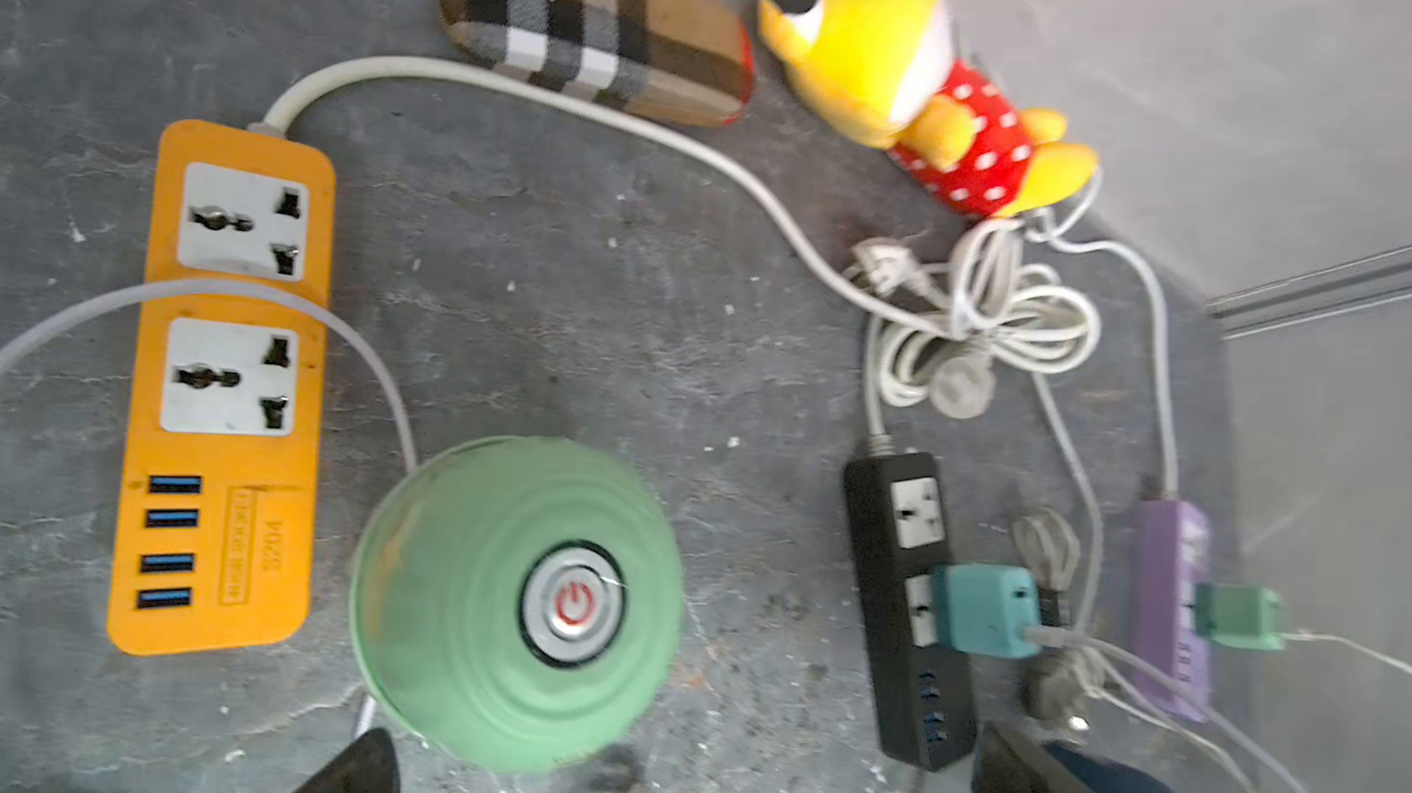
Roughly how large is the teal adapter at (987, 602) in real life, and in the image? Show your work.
True span ~ 4.3 cm
Opposite edges: (987, 565), (987, 655)
Span in the image = 655 - 565 = 90 px
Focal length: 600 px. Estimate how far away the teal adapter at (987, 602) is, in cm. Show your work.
Distance = focal length * true span / span in the image = 600 * 4.3 / 90 = 28.7 cm
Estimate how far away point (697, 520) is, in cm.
30.2
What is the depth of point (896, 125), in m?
0.334
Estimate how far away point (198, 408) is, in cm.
18.7
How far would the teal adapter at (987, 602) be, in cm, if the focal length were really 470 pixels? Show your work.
Distance = focal length * true span / span in the image = 470 * 4.3 / 90 = 22.5 cm
